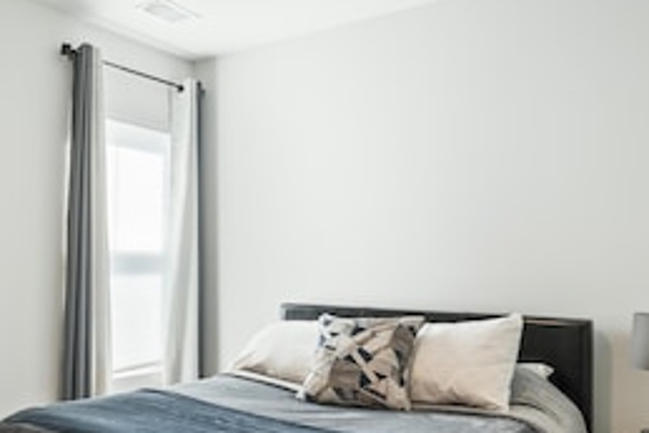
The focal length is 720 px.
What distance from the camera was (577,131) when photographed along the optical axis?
3493 millimetres

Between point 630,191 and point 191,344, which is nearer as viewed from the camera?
point 630,191

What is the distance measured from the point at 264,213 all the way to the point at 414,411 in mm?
1788

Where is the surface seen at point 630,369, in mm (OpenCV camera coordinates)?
(1203, 642, 3289)

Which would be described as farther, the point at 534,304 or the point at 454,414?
the point at 534,304

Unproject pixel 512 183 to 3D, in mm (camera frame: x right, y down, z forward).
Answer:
(812, -137, 3607)

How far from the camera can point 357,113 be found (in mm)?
4021

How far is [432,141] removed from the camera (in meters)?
3.81

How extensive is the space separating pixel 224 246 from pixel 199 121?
2.61ft

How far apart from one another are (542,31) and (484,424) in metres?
1.86

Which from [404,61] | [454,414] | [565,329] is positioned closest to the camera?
[454,414]

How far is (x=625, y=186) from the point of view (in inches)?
133

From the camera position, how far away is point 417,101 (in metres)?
3.86

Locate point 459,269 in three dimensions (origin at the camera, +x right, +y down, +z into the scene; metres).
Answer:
(0.61, 0.26, 3.69)

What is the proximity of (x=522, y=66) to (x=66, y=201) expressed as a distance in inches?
88.9

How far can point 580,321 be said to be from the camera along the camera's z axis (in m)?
3.33

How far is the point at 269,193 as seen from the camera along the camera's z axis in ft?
13.9

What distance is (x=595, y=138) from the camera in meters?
3.45

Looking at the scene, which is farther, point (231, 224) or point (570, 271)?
point (231, 224)

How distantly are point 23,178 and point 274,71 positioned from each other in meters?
1.64

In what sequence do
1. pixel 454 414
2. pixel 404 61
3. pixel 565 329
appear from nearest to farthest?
pixel 454 414 → pixel 565 329 → pixel 404 61

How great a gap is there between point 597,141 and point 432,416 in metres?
1.48

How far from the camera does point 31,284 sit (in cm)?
335
